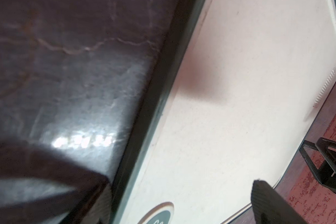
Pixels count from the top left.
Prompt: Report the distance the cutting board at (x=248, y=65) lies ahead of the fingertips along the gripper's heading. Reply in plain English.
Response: Along where the gripper points, the separation between its tips and the cutting board at (x=248, y=65) is 5.2 cm.

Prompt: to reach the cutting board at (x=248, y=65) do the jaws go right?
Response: Yes.

